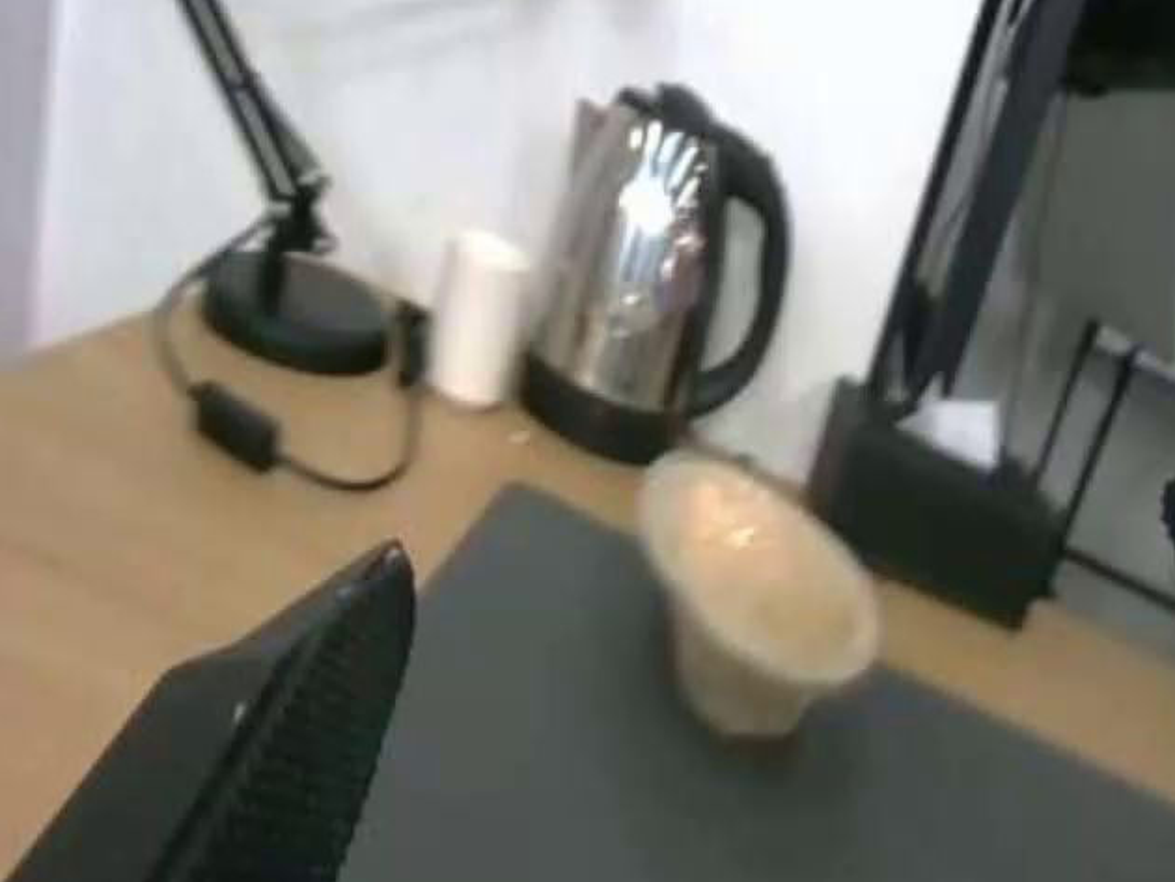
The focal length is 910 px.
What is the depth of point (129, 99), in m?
0.871
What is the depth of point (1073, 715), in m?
0.701
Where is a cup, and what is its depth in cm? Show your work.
Position in the image: (482, 284)
Edges: (433, 314), (520, 323)
Span in pixels = √((520 - 433)² + (323 - 314)²) = 87 px
Real span ≈ 6.7 cm
Depth = focal length · real span / span in pixels = 910 · 6.7 / 87 = 70.1 cm
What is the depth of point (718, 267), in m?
0.772
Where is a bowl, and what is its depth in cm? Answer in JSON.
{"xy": [774, 601], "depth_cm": 58.3}
